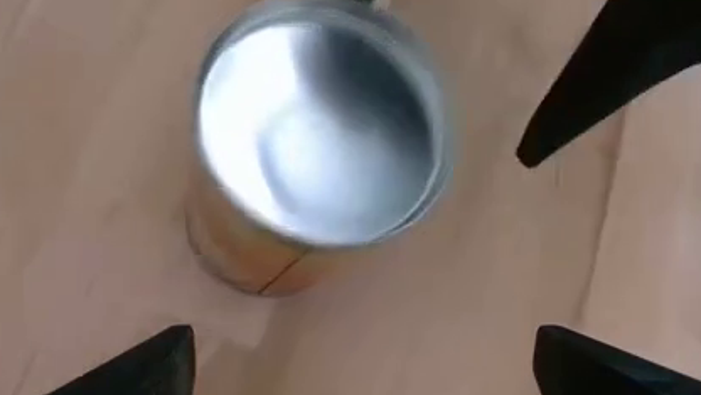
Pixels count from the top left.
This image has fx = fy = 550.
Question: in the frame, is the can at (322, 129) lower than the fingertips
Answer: No.

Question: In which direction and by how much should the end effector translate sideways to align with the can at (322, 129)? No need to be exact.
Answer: Left by 0.01 metres.

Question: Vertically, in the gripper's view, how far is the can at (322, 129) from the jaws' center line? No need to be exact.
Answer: Up by 0.04 metres.

